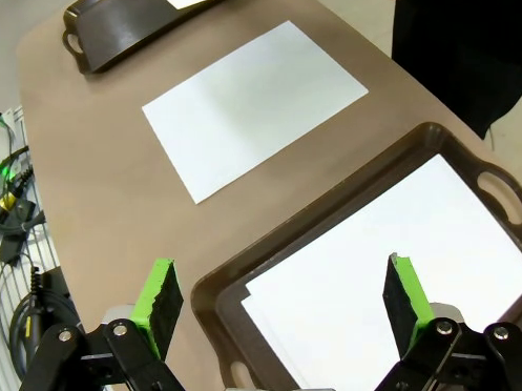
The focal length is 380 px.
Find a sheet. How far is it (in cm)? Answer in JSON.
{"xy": [221, 123], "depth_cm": 55.6}
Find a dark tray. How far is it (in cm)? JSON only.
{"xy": [237, 342], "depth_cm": 39.8}
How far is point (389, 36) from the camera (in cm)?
179.9
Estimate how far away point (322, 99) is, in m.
0.55
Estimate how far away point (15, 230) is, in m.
0.64
